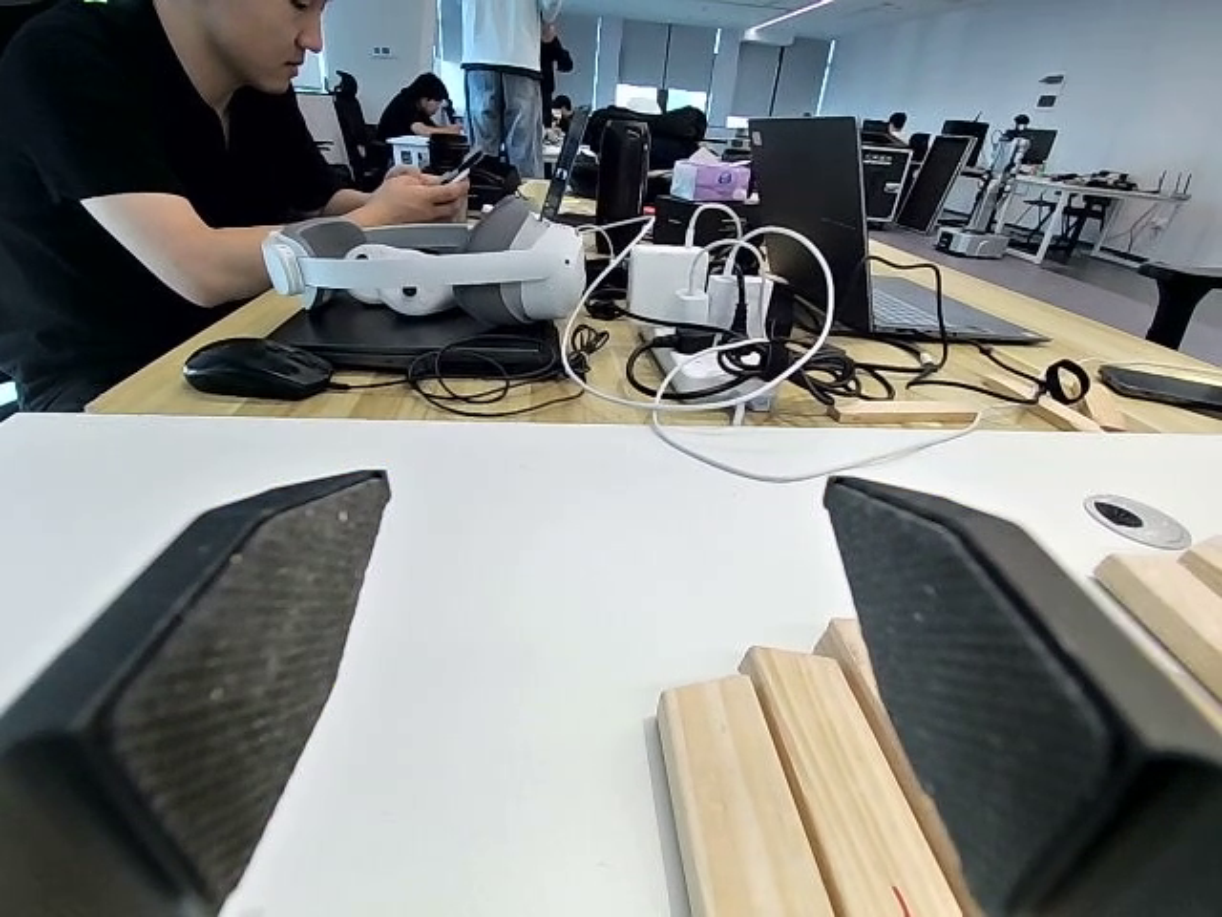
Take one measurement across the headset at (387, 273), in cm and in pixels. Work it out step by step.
Physical size ≈ 26.6 cm
Edges: (276, 286), (583, 252)
Size in pixels = √((583 − 276)² + (286 − 252)²) = 309 px
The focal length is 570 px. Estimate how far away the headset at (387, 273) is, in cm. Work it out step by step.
Distance = focal length × physical size ÷ size in pixels = 570 × 26.6 ÷ 309 = 49.1 cm
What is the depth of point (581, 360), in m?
0.541
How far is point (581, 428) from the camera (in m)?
0.424
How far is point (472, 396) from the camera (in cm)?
46.4
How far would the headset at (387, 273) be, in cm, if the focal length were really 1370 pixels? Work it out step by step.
Distance = focal length × physical size ÷ size in pixels = 1370 × 26.6 ÷ 309 = 117.9 cm
